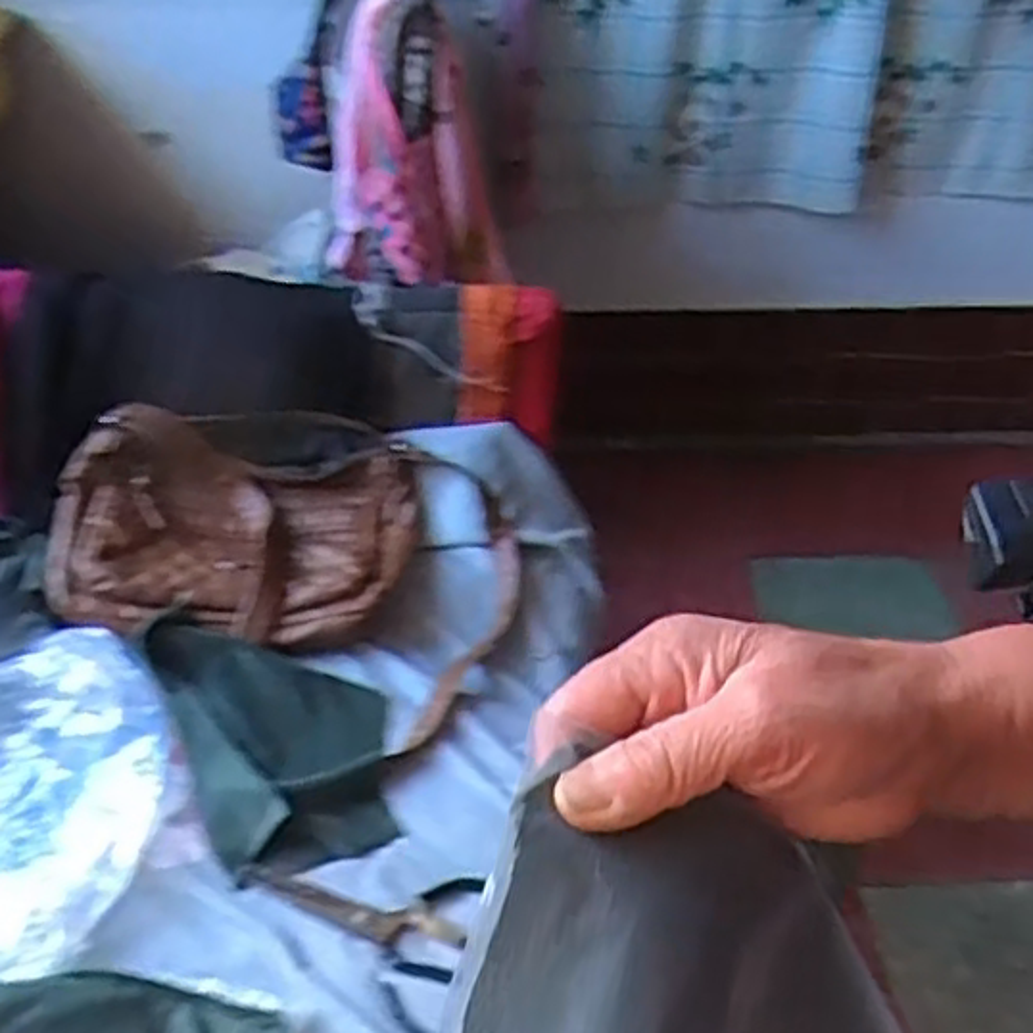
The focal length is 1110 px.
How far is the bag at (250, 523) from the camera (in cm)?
96.1
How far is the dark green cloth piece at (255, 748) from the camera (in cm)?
87.2
